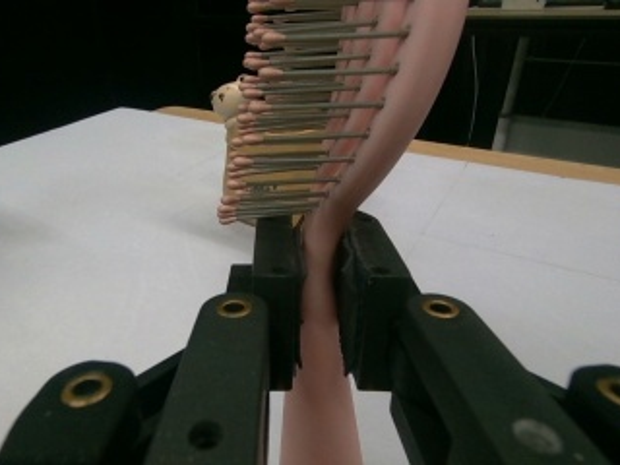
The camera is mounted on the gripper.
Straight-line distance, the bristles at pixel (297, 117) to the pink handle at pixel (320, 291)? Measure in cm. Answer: approximately 3.8 centimeters
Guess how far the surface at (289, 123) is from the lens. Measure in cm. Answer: approximately 9.0 centimeters
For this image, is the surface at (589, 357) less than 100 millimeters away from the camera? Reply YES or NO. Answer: NO
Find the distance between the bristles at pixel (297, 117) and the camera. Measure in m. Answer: approximately 0.089 meters
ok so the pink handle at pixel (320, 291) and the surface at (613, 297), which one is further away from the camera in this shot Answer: the surface at (613, 297)
